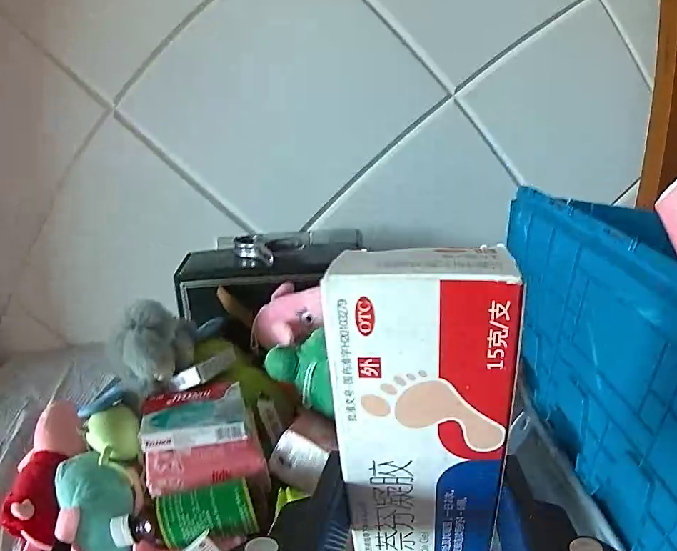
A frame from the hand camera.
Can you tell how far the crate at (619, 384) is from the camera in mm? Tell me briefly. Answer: Around 297mm.
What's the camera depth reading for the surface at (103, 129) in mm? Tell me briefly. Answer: Its depth is about 614mm.
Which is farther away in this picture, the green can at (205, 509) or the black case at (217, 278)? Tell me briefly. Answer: the black case
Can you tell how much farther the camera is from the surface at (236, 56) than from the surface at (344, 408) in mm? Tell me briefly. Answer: It's 522mm farther away.
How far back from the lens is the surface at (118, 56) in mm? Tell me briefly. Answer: I'd say 578mm.
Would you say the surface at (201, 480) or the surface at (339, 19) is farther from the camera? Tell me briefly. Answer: Farther: the surface at (339, 19)
